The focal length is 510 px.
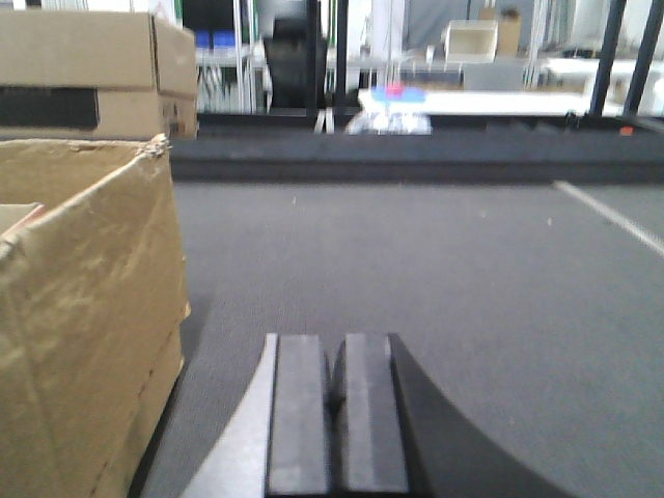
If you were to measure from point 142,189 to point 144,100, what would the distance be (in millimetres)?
672

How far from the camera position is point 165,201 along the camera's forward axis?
365 millimetres

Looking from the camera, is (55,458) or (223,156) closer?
(55,458)

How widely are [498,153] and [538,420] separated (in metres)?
0.681

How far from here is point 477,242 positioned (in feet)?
2.332

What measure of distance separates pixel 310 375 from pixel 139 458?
0.964 ft

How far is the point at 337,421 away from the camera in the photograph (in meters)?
0.087

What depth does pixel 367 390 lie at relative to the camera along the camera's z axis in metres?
0.093

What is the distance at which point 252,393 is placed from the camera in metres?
0.094

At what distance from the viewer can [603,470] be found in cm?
35.2

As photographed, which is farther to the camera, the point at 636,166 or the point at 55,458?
the point at 636,166

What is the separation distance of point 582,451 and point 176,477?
28.2cm

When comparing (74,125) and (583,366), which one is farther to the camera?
(74,125)

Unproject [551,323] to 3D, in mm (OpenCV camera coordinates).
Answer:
(223, 92, 523)

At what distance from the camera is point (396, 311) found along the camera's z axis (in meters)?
0.542

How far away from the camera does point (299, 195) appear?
905 mm

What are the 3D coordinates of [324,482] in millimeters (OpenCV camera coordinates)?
(-1, 36, 74)

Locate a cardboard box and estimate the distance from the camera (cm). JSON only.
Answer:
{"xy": [83, 311], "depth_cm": 24.0}
